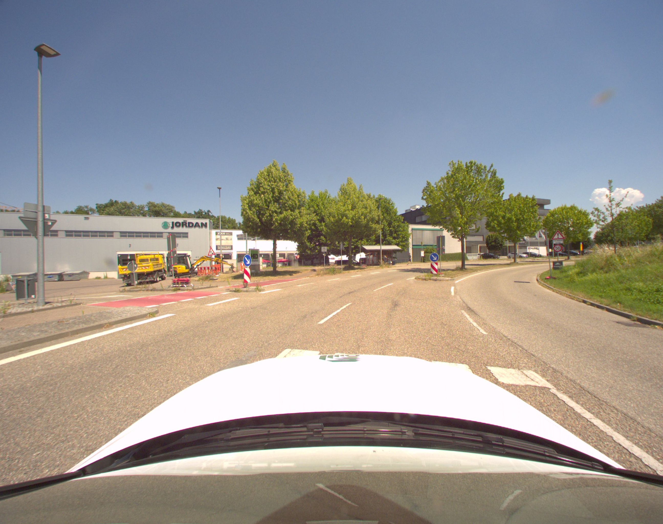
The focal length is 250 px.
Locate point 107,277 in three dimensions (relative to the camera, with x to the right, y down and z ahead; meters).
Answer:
(-40.99, 2.98, 44.40)

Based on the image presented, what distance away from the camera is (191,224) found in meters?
49.1

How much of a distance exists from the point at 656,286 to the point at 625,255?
6.18m

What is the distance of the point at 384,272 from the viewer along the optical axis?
22.1 metres

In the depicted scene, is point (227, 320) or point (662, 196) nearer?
point (227, 320)

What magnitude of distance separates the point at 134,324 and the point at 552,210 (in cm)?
5006

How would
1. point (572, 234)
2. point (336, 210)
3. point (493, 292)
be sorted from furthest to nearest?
point (572, 234)
point (336, 210)
point (493, 292)

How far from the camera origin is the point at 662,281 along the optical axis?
7.55m

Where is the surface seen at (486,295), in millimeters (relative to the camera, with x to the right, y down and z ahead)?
(6244, 1417, 10285)

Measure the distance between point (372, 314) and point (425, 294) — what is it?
463 centimetres

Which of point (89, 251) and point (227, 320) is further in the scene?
point (89, 251)

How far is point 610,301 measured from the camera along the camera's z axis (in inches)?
300

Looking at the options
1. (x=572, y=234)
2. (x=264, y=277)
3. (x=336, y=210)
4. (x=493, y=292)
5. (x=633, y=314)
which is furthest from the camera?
(x=572, y=234)

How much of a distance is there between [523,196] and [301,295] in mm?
33128

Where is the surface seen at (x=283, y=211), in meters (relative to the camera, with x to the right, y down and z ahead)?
(-4.64, -4.28, 21.94)

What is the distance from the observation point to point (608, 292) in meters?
8.54

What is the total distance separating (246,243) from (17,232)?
3625 cm

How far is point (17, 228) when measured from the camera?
4047 cm

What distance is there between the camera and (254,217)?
1946cm

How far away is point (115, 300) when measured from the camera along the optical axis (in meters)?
9.77

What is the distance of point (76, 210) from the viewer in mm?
77062

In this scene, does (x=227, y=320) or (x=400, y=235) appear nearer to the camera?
(x=227, y=320)

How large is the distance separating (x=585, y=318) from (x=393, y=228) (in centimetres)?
3071
